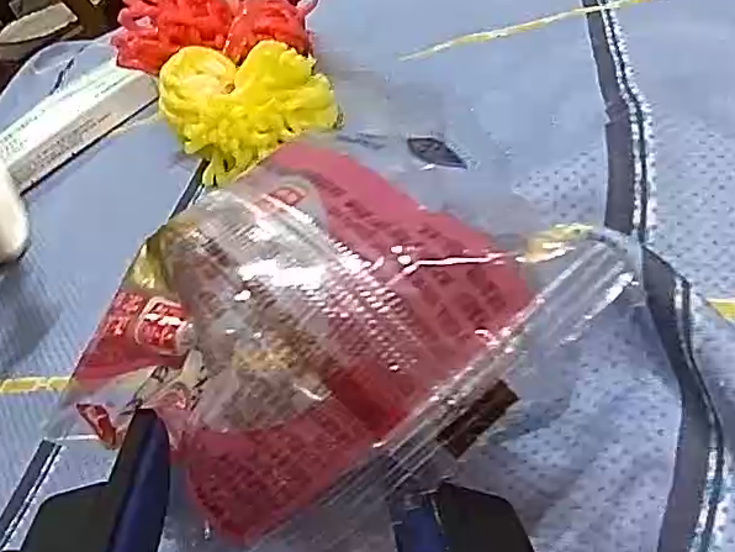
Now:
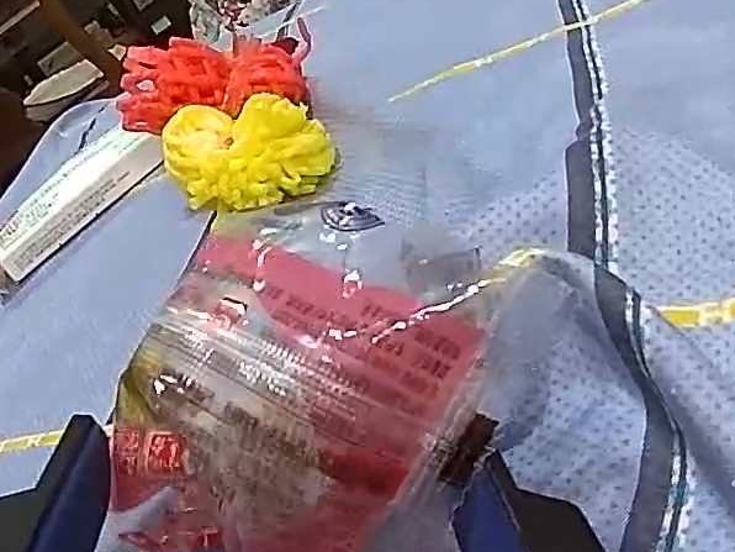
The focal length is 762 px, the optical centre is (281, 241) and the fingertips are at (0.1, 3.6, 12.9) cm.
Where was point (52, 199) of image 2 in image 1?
[26, 135]
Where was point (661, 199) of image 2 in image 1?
[699, 187]
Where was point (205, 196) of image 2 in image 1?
[201, 142]
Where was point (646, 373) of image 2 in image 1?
[690, 362]
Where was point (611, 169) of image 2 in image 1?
[651, 152]
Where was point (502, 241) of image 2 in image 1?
[540, 212]
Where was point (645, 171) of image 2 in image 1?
[684, 157]
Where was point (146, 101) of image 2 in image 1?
[143, 39]
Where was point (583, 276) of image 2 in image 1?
[631, 255]
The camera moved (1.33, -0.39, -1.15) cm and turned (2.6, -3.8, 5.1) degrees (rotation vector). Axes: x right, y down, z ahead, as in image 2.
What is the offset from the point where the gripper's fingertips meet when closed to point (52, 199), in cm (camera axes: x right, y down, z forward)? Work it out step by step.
Match in image 1: (26, 135)
Lens distortion: too large to triangulate
Depth by eye ≈ 35.5 cm
Right of the camera ≈ -11.0 cm
Down from the camera ≈ -2.0 cm
Offset = (right, down, depth) − fingertips = (-11.0, -2.0, 35.5) − (0.1, 3.6, 12.9) = (-11.1, -5.6, 22.6) cm
Between the fingers? no
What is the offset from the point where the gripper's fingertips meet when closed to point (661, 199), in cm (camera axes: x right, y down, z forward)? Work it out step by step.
Match in image 1: (699, 187)
Lens distortion: too large to triangulate
Depth by eye ≈ 13.8 cm
Right of the camera ≈ 7.6 cm
Down from the camera ≈ -0.8 cm
Offset = (right, down, depth) − fingertips = (7.6, -0.8, 13.8) − (0.1, 3.6, 12.9) = (7.5, -4.4, 0.9) cm
Between the fingers? no
